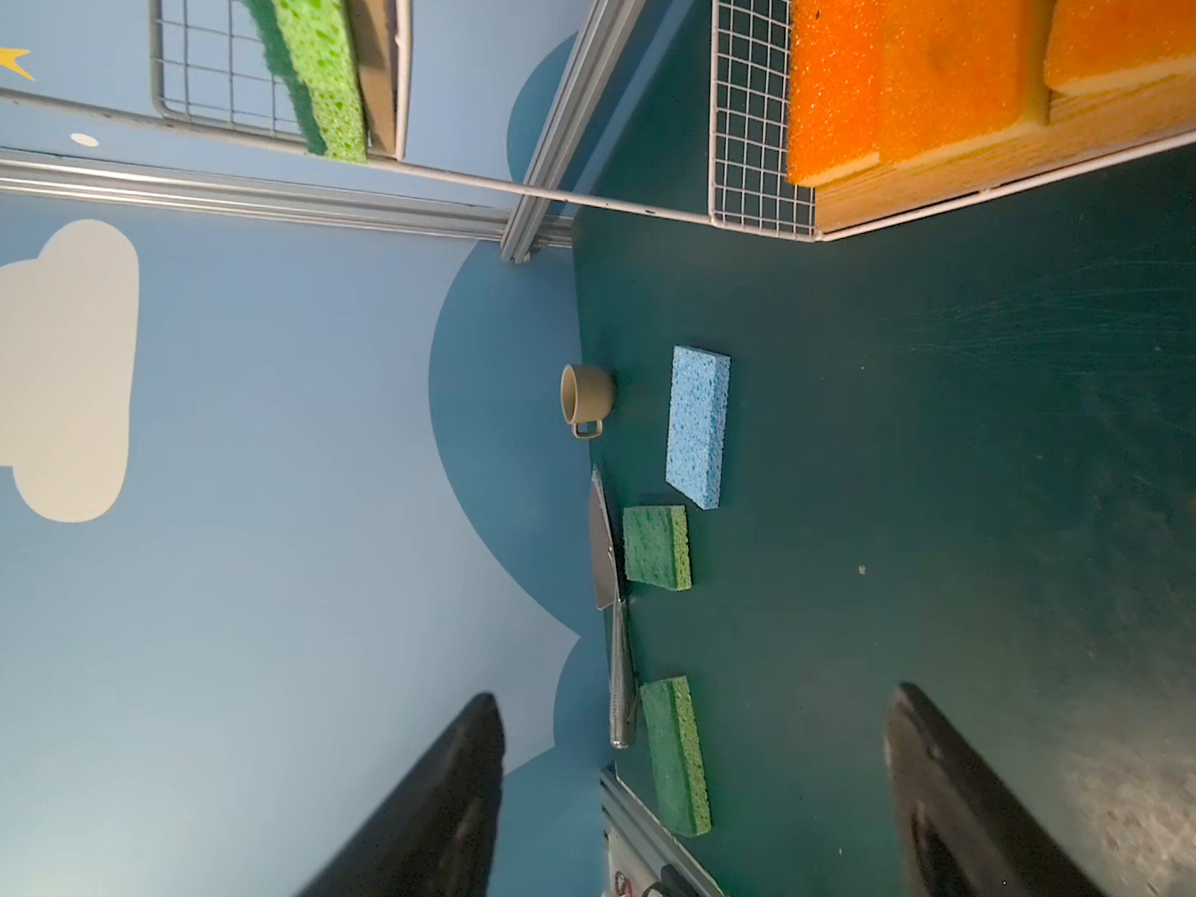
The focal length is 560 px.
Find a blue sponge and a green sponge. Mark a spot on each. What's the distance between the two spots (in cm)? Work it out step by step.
Blue sponge: pixel (697, 414), depth ≈ 47.7 cm
Green sponge: pixel (664, 697), depth ≈ 53.4 cm
Difference in the image plane ≈ 25.3 cm
Depth difference = 53.4 - 47.7 = 5.7 cm
Total distance = √(difference in the image plane² + depth difference²) = √(25.3² + 5.7²) = 25.9 cm
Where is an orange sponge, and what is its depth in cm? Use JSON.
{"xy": [1167, 2], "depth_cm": 17.1}
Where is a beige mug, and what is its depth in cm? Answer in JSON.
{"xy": [586, 383], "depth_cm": 66.9}
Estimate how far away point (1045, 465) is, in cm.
23.7
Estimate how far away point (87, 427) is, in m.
0.61
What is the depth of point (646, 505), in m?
0.61
